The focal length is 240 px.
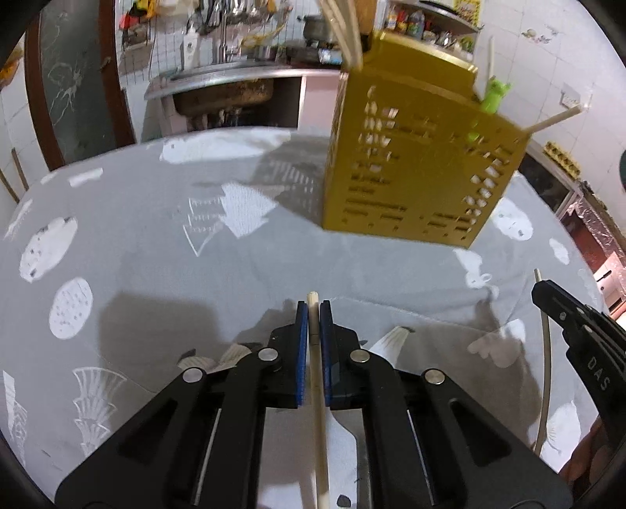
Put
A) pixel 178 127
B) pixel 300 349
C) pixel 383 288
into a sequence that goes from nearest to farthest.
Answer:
pixel 300 349
pixel 383 288
pixel 178 127

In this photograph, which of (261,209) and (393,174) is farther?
(261,209)

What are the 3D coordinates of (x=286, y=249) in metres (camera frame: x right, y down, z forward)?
(-0.020, 0.000, 0.181)

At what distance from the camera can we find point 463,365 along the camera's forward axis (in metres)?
0.131

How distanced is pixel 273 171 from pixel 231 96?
2.617 feet

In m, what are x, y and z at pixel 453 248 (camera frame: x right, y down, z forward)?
(0.133, -0.001, 0.203)

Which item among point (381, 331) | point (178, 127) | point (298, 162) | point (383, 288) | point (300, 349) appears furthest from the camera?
point (178, 127)

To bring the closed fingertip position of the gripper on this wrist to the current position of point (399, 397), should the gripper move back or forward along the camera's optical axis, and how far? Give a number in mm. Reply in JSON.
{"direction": "back", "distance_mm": 78}

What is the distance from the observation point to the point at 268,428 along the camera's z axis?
103 millimetres

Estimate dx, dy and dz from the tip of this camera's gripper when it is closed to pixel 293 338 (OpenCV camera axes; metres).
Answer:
(-0.007, -0.002, -0.047)

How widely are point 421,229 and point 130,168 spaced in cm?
34.6

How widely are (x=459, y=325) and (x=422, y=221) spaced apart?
9.0 centimetres

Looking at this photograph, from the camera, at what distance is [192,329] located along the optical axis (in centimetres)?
13.3

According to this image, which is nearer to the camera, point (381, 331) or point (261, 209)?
point (381, 331)

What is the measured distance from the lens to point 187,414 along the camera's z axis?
0.143 ft

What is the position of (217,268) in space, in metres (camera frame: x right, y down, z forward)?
(-0.068, 0.014, 0.163)

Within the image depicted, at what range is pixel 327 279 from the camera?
16.8 centimetres

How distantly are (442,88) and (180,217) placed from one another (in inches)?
10.42

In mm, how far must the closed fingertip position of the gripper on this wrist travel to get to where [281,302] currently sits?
31

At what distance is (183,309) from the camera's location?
0.140 m

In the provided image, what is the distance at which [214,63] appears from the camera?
94.4 cm

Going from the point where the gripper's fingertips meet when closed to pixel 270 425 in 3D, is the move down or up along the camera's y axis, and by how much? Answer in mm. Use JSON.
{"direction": "down", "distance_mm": 60}

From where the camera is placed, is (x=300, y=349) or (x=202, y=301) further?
(x=202, y=301)

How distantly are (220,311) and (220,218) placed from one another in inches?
3.32

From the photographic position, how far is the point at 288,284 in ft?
0.535

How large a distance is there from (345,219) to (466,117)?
0.399 feet

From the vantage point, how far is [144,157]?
25.3cm
